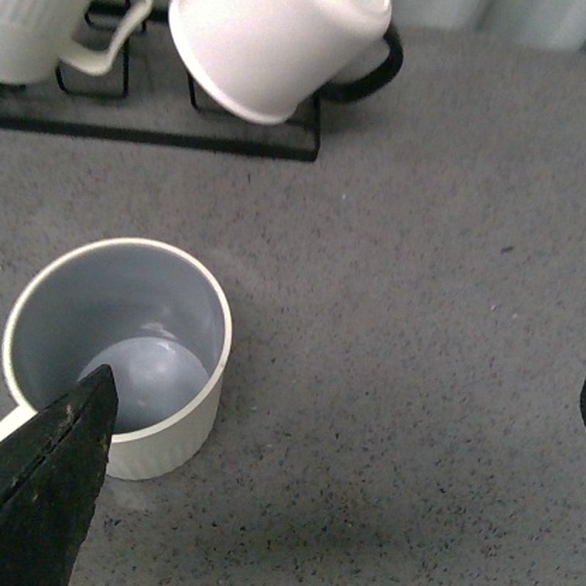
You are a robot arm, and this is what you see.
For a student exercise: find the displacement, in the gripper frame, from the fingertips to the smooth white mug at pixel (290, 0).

left 1.0 centimetres, up 4.1 centimetres, forward 21.0 centimetres

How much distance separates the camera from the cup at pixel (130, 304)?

27.7 centimetres

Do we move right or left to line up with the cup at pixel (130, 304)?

left

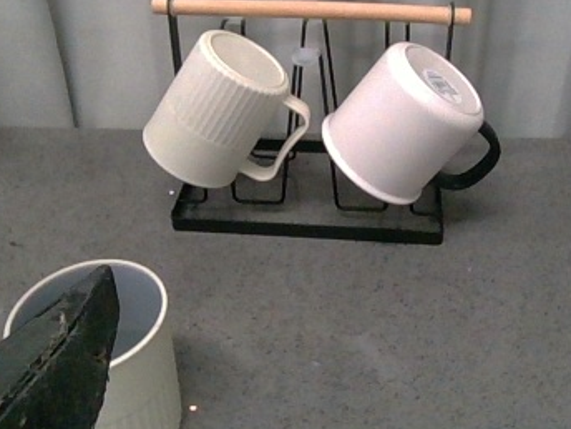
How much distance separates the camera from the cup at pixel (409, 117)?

44.9 centimetres

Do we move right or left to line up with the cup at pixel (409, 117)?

right

